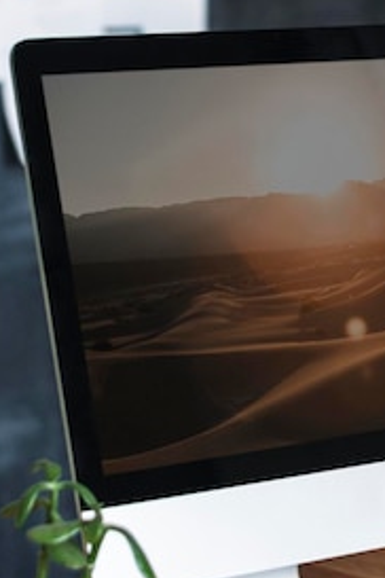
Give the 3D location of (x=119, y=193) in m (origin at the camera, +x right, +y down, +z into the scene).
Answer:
(-0.06, -0.07, 1.50)

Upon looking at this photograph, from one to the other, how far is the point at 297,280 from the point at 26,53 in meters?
0.28

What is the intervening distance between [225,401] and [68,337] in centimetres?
14

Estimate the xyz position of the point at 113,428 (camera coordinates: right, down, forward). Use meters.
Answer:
(-0.06, 0.10, 1.46)

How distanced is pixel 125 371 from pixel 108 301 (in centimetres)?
5

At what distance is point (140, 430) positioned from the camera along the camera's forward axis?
4.83ft

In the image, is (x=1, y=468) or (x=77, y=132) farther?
(x=1, y=468)

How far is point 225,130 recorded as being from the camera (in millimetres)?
1554

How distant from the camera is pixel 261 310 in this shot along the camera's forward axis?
1549mm

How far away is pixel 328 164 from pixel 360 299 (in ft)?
0.37

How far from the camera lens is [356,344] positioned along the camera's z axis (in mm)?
1591

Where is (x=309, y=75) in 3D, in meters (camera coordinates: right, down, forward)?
(0.10, -0.17, 1.60)

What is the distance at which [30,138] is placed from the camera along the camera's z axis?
4.82 feet

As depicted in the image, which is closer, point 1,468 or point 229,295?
point 229,295

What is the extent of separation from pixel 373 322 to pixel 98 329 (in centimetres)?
25

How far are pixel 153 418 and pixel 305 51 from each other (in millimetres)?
337

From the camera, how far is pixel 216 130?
1.55 m

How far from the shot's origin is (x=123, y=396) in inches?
58.0

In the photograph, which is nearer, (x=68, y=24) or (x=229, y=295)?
(x=229, y=295)

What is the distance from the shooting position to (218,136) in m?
1.55

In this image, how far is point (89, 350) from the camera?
1.47m
